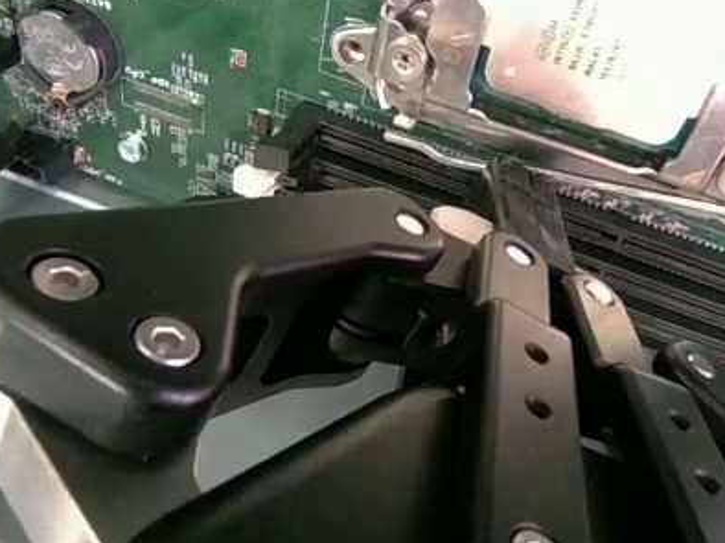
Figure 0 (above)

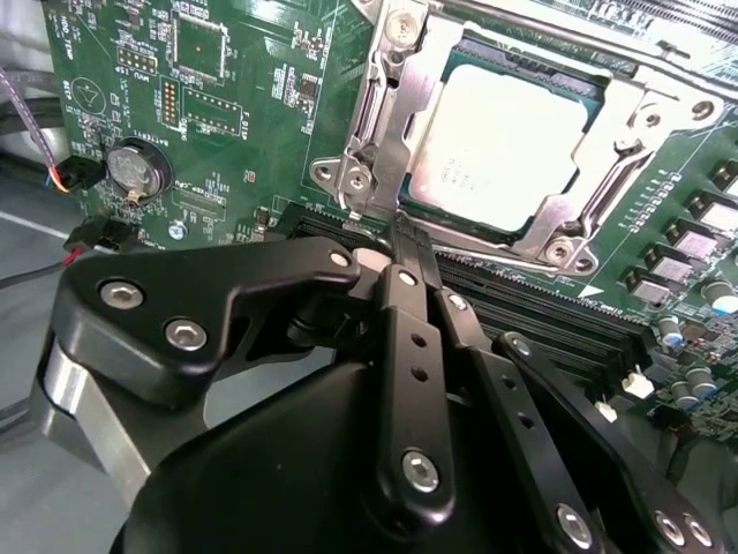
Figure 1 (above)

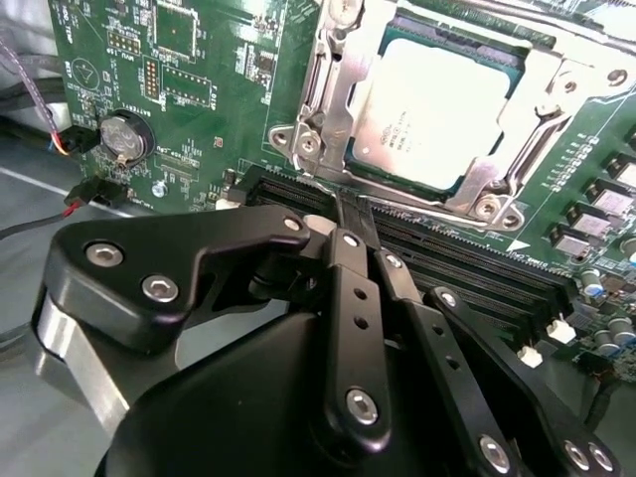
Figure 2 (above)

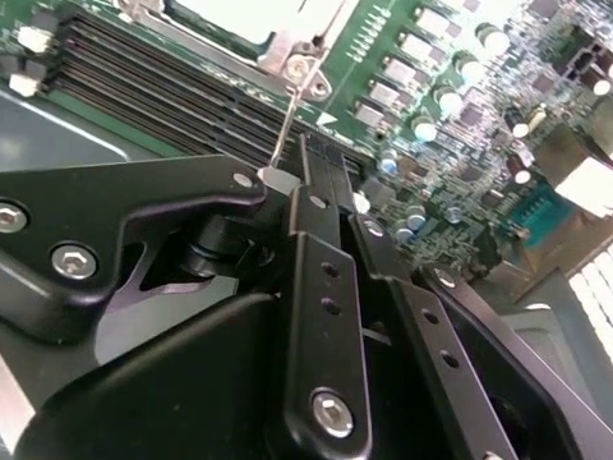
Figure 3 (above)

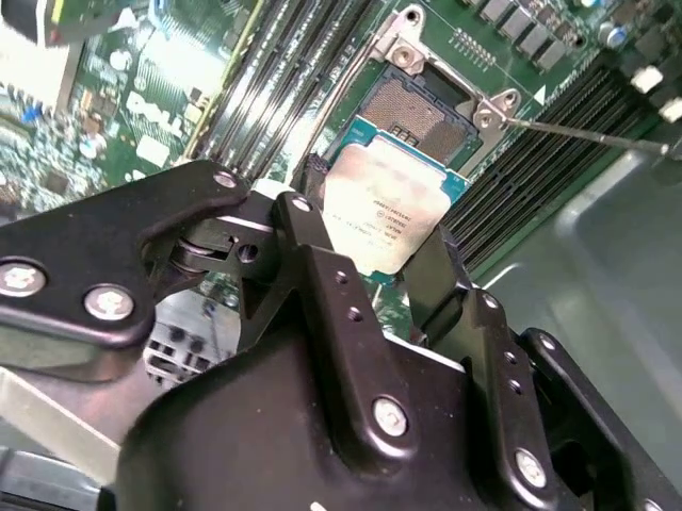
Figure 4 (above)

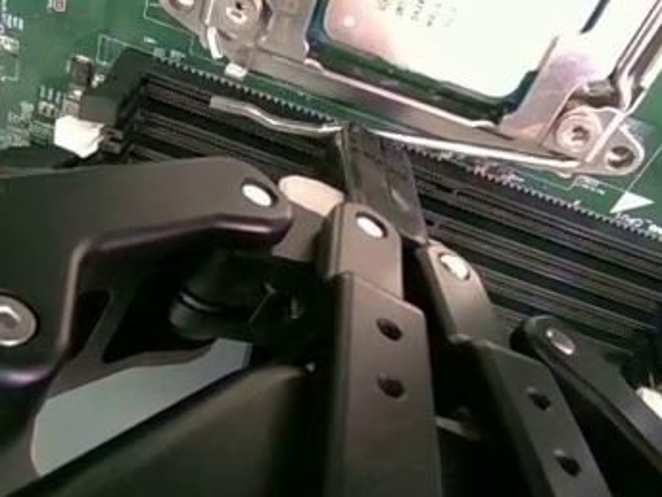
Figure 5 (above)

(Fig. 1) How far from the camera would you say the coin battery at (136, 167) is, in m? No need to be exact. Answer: About 0.16m.
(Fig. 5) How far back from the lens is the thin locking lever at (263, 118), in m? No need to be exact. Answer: About 0.16m.
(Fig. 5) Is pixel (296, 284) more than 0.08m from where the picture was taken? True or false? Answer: True.
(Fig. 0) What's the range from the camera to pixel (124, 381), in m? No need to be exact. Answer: About 0.07m.
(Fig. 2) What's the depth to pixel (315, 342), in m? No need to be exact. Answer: About 0.08m.
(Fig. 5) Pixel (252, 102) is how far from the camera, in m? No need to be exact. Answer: About 0.16m.
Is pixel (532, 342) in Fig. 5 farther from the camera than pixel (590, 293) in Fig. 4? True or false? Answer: False.
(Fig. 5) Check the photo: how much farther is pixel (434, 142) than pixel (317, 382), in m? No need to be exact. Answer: About 0.07m.
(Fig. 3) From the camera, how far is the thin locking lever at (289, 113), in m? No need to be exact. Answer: About 0.20m.
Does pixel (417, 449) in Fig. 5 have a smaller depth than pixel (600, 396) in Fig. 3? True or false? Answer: True.
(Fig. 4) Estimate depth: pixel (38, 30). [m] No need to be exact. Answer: About 0.11m.
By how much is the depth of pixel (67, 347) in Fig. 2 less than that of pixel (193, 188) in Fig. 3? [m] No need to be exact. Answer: 0.03m.
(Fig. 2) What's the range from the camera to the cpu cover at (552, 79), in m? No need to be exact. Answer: About 0.11m.
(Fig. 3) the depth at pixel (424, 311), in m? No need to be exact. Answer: About 0.10m.
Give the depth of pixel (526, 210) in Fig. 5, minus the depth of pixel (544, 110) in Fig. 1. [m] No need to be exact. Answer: 0.05m.
